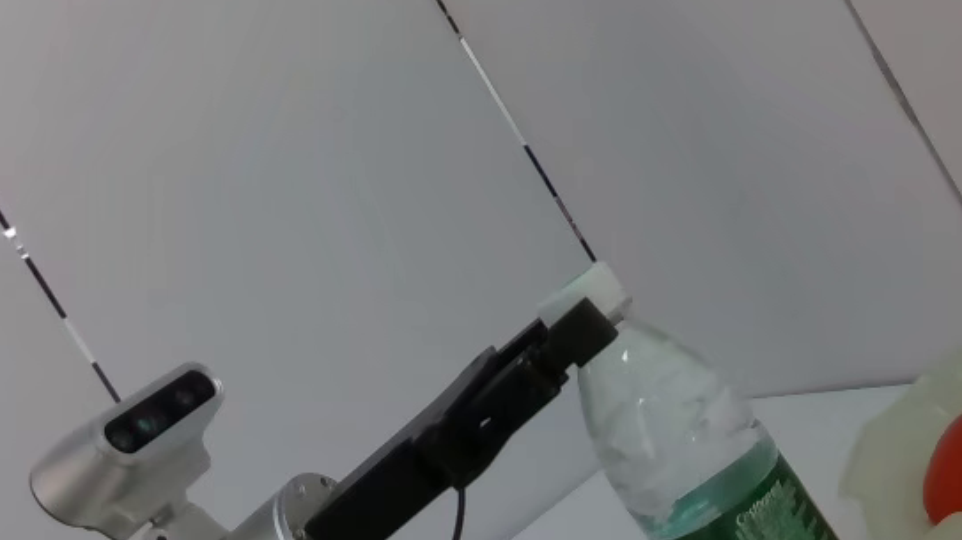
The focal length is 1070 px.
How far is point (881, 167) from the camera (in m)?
0.665
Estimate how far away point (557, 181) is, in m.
0.989
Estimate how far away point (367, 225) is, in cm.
93.5
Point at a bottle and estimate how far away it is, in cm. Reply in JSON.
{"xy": [697, 471], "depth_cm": 38.5}
